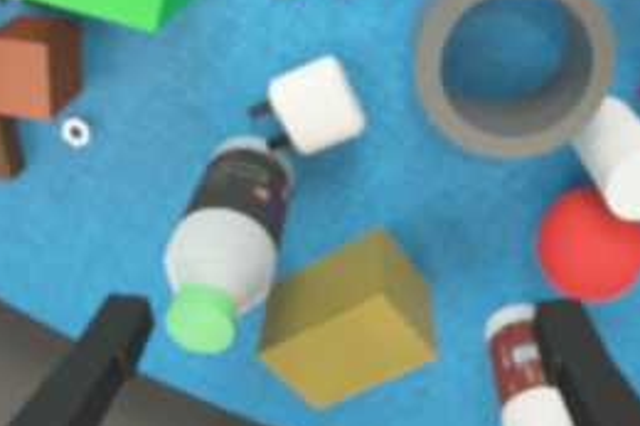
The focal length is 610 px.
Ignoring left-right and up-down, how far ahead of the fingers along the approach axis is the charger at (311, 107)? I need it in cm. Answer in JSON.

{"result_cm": 18.7}

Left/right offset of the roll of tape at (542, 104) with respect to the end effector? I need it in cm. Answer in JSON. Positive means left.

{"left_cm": -9.8}

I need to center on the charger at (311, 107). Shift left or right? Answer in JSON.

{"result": "left"}

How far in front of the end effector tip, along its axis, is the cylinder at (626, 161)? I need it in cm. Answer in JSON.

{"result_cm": 14.3}

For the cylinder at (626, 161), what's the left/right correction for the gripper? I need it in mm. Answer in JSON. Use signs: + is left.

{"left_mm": -131}

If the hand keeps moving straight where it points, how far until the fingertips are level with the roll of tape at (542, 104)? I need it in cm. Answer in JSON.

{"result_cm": 19.1}

